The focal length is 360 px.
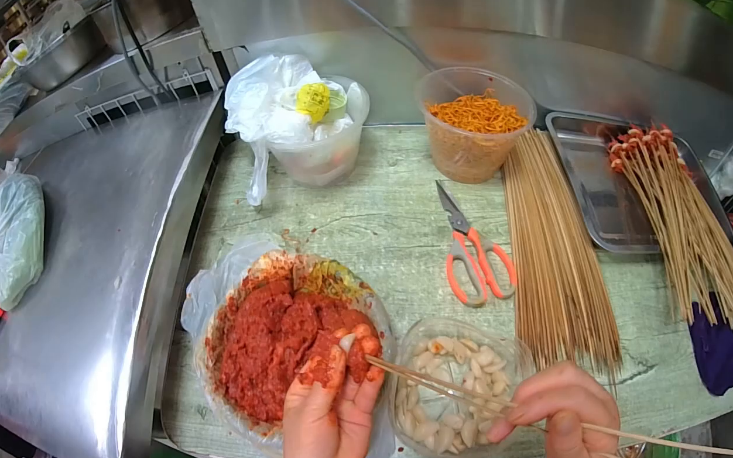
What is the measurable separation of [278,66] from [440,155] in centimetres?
27.0

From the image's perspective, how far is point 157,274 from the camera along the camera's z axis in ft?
1.250

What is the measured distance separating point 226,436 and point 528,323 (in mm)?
404

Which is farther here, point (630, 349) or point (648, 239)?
point (648, 239)

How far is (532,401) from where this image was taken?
0.181 metres

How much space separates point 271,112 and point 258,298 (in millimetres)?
243

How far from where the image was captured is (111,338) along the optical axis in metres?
0.316

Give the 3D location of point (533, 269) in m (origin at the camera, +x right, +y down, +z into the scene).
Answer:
(0.224, 0.050, 0.446)

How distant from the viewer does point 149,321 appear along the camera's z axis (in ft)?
1.180

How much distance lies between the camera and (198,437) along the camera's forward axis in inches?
14.18

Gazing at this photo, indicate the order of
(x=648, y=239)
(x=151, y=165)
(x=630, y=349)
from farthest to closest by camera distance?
(x=648, y=239) > (x=151, y=165) > (x=630, y=349)

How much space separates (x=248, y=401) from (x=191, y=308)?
0.151m

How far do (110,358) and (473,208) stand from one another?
516 millimetres

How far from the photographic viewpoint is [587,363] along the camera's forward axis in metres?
0.375

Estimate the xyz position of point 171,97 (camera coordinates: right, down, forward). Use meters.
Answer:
(-0.352, -0.252, 0.562)

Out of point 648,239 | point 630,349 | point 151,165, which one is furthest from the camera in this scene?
point 648,239

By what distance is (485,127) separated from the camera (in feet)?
1.529

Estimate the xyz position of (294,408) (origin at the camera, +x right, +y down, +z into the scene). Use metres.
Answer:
(-0.058, 0.141, 0.256)

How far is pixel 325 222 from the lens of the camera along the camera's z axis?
1.716ft

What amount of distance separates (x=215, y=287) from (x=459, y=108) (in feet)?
1.393

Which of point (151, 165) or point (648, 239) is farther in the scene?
point (648, 239)

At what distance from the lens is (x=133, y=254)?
377 mm
